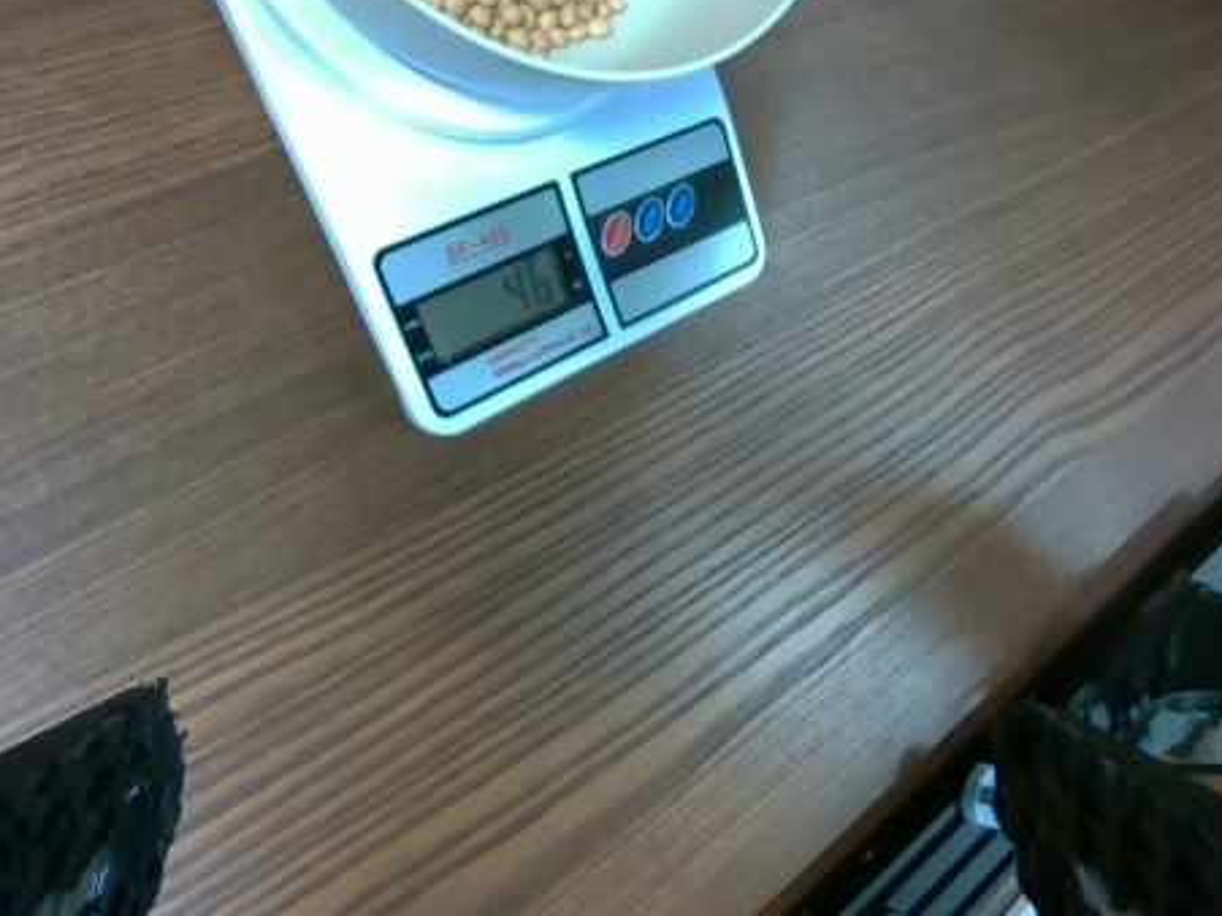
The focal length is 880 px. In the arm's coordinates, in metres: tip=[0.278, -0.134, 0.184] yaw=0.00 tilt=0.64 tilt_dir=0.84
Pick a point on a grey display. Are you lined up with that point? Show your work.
Grey display: at (513, 294)
Where the gripper would land if lowered vertically: (317, 538)
Error right in the picture ~ 0.057 m
Error up in the picture ~ 0.078 m
Picture right, in the arm's axes = (cos(yaw), sin(yaw)) = (cos(0.00), sin(0.00)) = (1.000, 0.000)
Picture up, in the arm's axes = (-sin(yaw), cos(yaw)) = (0.000, 1.000)
Move = error right * picture right + error up * picture up = 0.057 * (1.000, 0.000) + 0.078 * (0.000, 1.000) = (0.057, 0.078) m
Goal = tip + move = (0.278, -0.134) + (0.057, 0.078) = (0.335, -0.056) m
Distance to move = sqrt(0.057**2 + 0.078**2) = 0.097 m
Lined up (within 0.02 m)? 0.097 >= 0.02, so no
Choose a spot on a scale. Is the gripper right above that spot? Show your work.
Scale: at (537, 220)
Where the gripper would land if lowered vertically: (317, 538)
Error right in the picture ~ 0.064 m
Error up in the picture ~ 0.102 m
Picture right, in the arm's axes = (cos(yaw), sin(yaw)) = (cos(0.00), sin(0.00)) = (1.000, 0.000)
Picture up, in the arm's axes = (-sin(yaw), cos(yaw)) = (0.000, 1.000)
Move = error right * picture right + error up * picture up = 0.064 * (1.000, 0.000) + 0.102 * (0.000, 1.000) = (0.064, 0.102) m
Goal = tip + move = (0.278, -0.134) + (0.064, 0.102) = (0.342, -0.032) m
Distance to move = sqrt(0.064**2 + 0.102**2) = 0.120 m
Lined up (within 0.02 m)? 0.120 >= 0.02, so no
